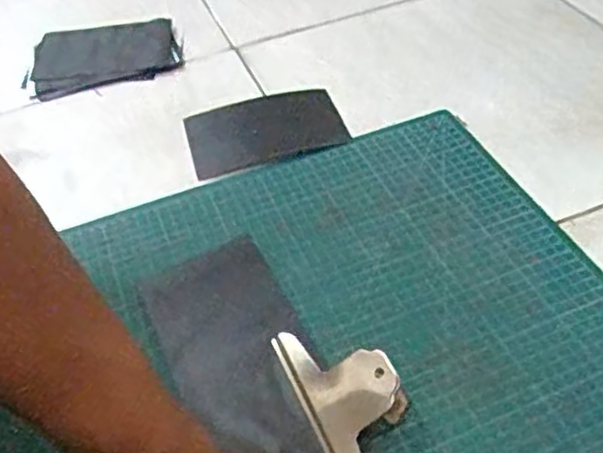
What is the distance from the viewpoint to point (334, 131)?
2.185 feet

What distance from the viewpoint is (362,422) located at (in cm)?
42.9

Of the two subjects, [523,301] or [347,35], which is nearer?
[523,301]

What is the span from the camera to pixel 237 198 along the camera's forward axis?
0.605 meters

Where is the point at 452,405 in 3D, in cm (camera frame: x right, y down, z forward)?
(10.4, 12.3, 44.8)

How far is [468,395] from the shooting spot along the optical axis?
451 mm

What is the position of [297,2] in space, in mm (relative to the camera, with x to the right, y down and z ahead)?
(-5, -304, 887)

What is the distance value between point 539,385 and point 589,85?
373 millimetres

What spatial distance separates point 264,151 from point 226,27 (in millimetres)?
248

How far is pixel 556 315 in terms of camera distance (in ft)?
1.610

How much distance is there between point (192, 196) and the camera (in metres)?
0.611

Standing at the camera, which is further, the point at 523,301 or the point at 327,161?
the point at 327,161

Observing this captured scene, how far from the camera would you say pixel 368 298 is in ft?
1.695

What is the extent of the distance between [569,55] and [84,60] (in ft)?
1.837

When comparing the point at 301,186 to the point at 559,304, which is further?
the point at 301,186

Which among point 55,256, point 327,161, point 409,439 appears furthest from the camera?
point 327,161

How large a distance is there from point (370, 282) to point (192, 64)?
37.7 cm

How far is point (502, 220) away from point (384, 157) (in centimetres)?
13.1

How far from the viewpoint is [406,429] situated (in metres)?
0.441

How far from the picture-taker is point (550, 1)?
0.822 meters

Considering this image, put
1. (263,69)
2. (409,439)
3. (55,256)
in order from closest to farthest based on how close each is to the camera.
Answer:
(55,256)
(409,439)
(263,69)

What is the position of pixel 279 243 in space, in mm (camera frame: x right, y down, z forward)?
(-19, 14, 560)

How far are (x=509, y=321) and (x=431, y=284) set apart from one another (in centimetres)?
6.7
